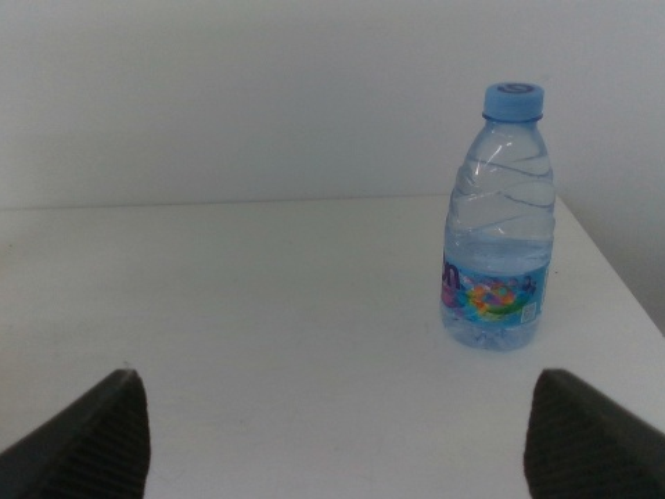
(1) Is pixel <649, 368> farther from the camera than pixel <305, 196>, or is it the other way around?
Solution: pixel <305, 196>
(2) Is pixel <639, 362> farther from the camera than pixel <304, 200>, or is it the other way around?
Solution: pixel <304, 200>
(3) Is pixel <223, 370> farther from the camera than pixel <410, 146>, or is it the other way around?
Solution: pixel <410, 146>
